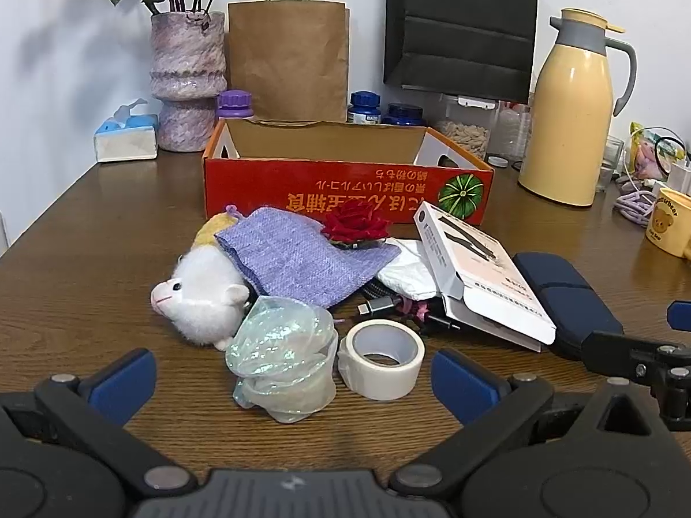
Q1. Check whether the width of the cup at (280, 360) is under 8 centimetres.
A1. yep

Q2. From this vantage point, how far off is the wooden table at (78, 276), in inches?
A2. 13.7 inches or so.

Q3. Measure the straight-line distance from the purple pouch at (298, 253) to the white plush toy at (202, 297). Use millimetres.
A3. Roughly 77 millimetres in a straight line.

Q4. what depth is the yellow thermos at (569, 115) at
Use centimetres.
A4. About 52.4 centimetres from the camera.

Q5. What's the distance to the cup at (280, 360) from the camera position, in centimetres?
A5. Depth: 21.1 centimetres.

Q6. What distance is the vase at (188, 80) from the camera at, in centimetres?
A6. Roughly 62.9 centimetres.

